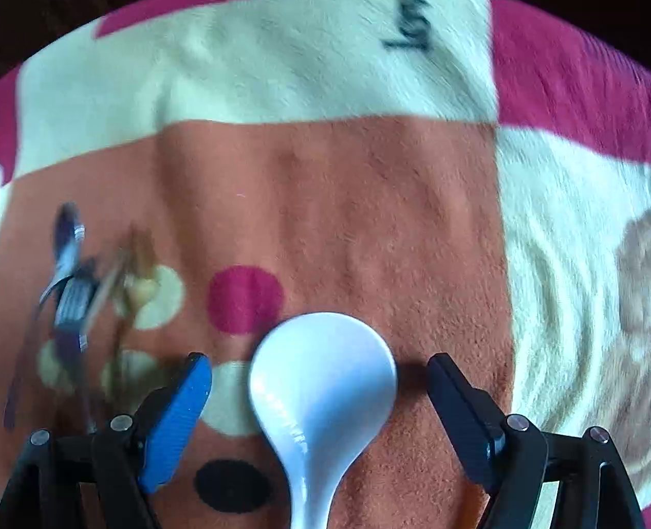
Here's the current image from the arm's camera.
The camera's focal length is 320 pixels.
Q1. Which is closest to the camera between pixel x=299, y=388 and pixel x=167, y=91? Tell me briefly.
A1. Looks like pixel x=299, y=388.

Q2. how far between pixel x=299, y=388 and pixel x=167, y=91
In cm, please. Tell me briefly.
A2. Close to 17 cm.

Q3. What distance is pixel x=376, y=69 from the camera at (cm)? Tell me briefly.
A3. Maybe 14 cm.

Q4. Less than 22 cm between the lens and pixel x=257, y=189?
A4. yes

Q5. I want to know how far pixel x=551, y=322 is from the camera. In cm, please. Tell me briefly.
A5. Somewhere near 12 cm.

